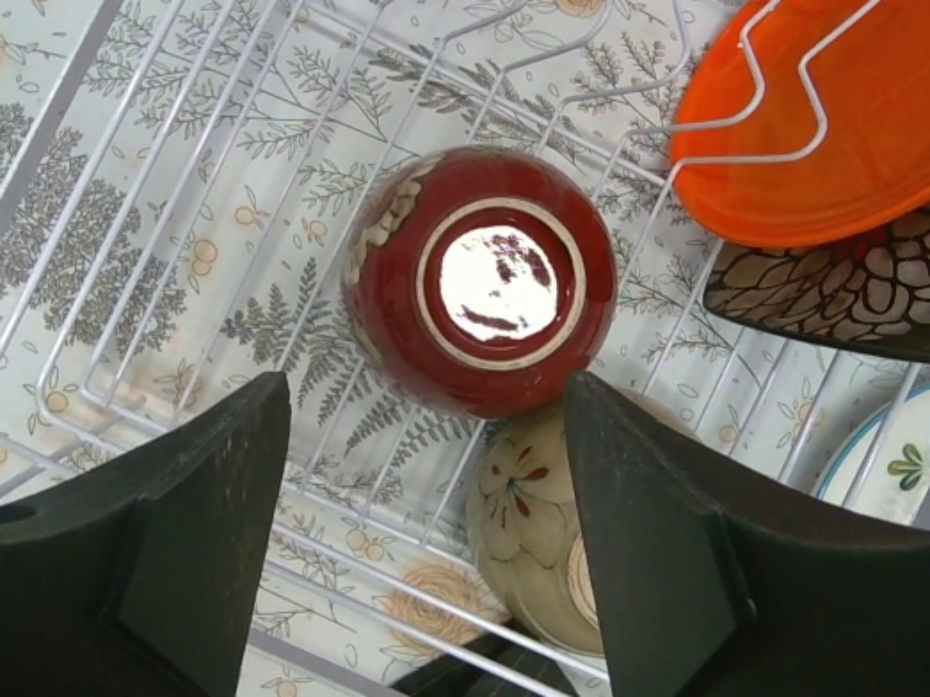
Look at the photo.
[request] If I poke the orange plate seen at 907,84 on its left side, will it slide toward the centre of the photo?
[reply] no
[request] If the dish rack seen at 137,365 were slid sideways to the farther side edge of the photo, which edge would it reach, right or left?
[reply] right
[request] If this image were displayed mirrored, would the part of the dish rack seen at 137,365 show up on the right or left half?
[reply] right
